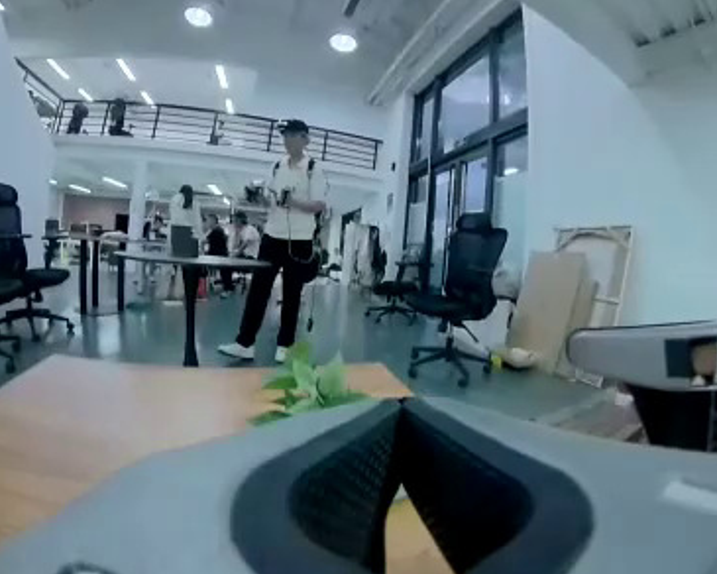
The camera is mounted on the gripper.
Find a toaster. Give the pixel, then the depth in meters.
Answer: I don't see the toaster anywhere in the frame.
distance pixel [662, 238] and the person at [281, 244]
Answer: about 2.79 m
